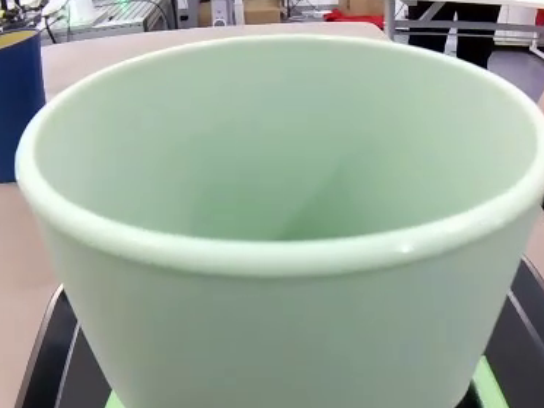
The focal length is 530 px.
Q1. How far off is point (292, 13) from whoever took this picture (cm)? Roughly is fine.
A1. 428 cm.

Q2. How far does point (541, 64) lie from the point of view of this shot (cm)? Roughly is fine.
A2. 335 cm.

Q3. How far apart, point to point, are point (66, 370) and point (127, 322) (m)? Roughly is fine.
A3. 0.21 m.

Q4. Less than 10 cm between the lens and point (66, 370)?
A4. No.

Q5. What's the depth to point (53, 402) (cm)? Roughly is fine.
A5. 23 cm.

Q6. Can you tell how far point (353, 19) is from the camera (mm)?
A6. 4374 mm.

